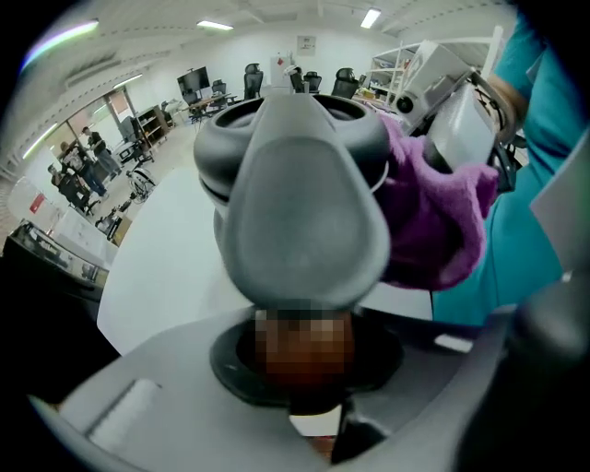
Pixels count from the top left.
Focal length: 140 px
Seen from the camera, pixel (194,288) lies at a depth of 0.22 meters.
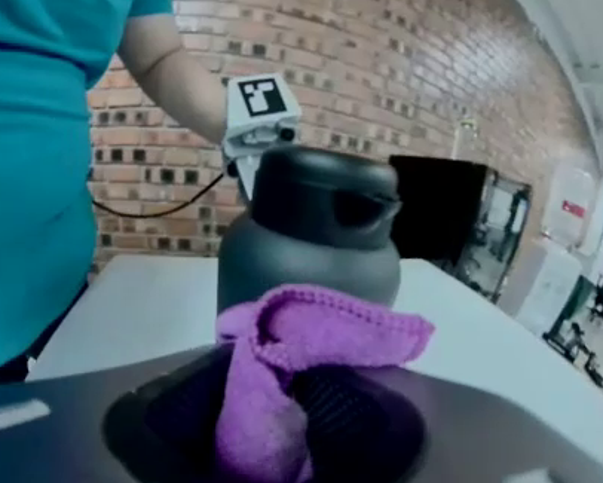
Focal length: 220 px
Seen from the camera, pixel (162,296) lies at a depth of 0.30 meters.
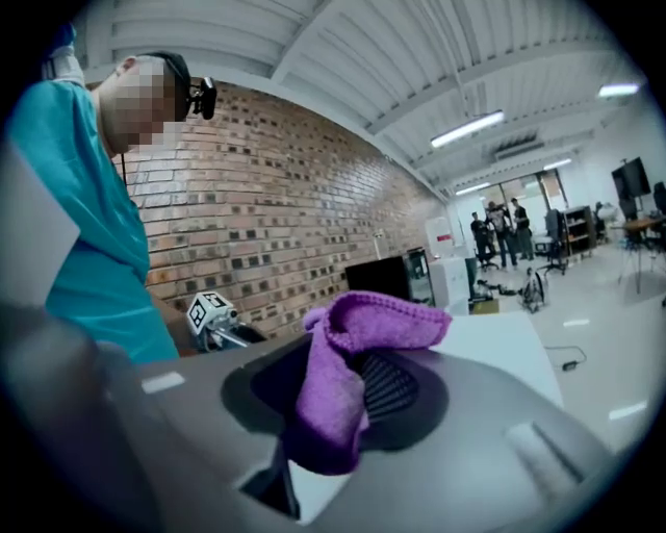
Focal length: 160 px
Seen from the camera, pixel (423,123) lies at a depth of 1.80 meters.
